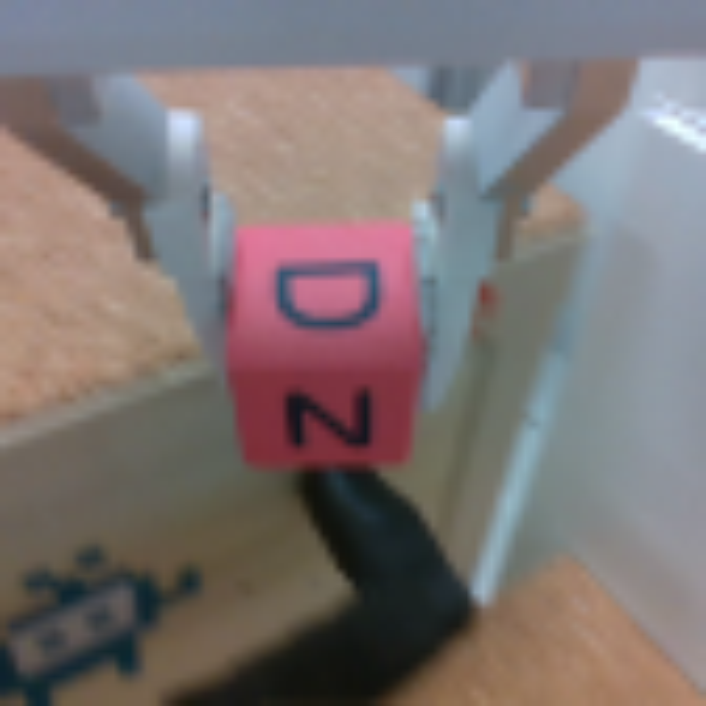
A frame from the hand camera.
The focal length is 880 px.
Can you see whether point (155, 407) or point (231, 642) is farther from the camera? point (231, 642)
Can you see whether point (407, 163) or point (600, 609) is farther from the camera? point (600, 609)
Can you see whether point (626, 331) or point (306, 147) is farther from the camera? point (626, 331)
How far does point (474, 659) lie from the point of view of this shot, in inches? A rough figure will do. 18
